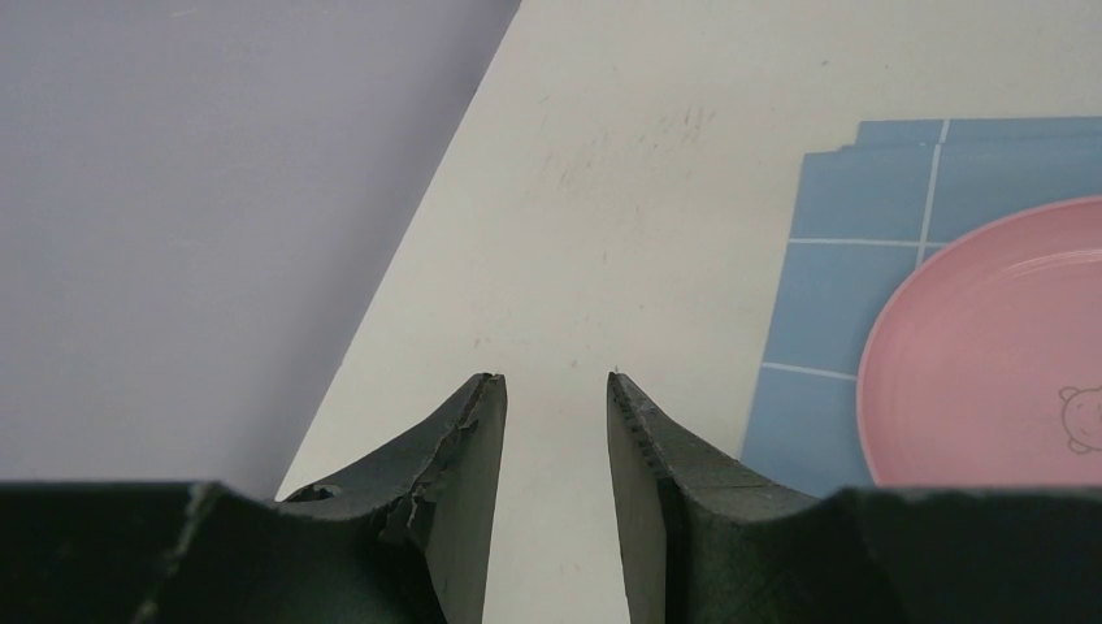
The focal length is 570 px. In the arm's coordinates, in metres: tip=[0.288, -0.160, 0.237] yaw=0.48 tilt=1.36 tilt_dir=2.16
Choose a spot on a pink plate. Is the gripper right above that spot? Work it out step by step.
Pink plate: pixel (981, 363)
Where the gripper would land: (735, 498)
Offset right in the image ≈ 0.132 m
Offset up in the image ≈ 0.052 m
Image right, in the arm's axes = (cos(yaw), sin(yaw)) = (cos(0.48), sin(0.48)) = (0.887, 0.462)
Image up, in the arm's axes = (-sin(yaw), cos(yaw)) = (-0.462, 0.887)
Move = offset right × image right + offset up × image up = 0.132 × (0.887, 0.462) + 0.052 × (-0.462, 0.887) = (0.093, 0.107) m
Target = tip + move = (0.288, -0.160) + (0.093, 0.107) = (0.381, -0.053) m
Distance to move = √(0.093² + 0.107²) = 0.142 m
Lined up (within 0.02 m)? 0.142 ≥ 0.02, so no
